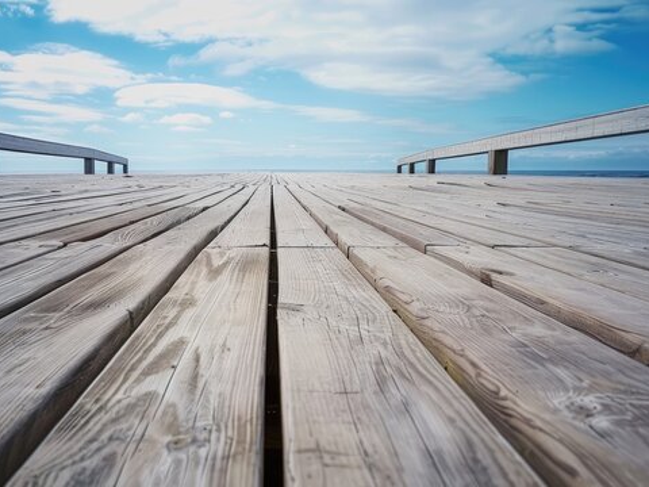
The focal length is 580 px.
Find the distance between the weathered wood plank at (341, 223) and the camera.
Approximately 2.28 metres.
